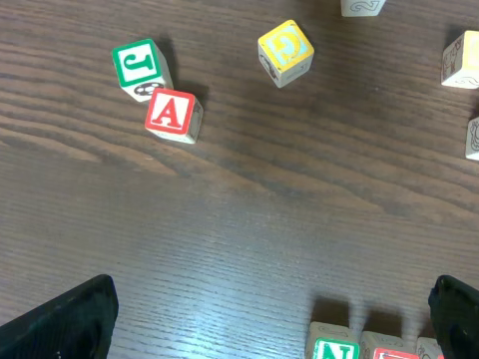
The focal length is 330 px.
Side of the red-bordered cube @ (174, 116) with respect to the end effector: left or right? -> Left
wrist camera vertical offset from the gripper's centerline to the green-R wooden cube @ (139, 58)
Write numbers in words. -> Five centimetres up
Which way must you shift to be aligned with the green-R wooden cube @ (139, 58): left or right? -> Left
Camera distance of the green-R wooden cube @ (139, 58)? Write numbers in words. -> Twenty-three centimetres
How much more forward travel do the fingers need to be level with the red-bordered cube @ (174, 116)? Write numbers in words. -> Fifteen centimetres
